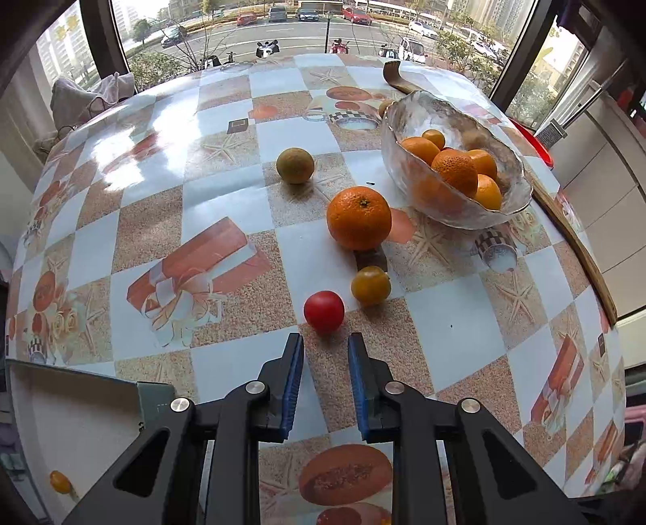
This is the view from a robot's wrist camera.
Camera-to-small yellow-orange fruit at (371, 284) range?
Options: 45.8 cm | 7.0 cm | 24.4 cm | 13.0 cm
13.0 cm
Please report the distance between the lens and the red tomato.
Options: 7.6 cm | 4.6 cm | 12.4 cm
12.4 cm
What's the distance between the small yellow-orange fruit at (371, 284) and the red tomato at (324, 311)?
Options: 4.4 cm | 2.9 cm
2.9 cm
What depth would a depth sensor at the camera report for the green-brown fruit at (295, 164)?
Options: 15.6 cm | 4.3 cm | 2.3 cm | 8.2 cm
15.6 cm
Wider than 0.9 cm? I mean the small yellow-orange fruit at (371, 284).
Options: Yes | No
Yes
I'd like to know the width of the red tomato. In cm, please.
2.1 cm
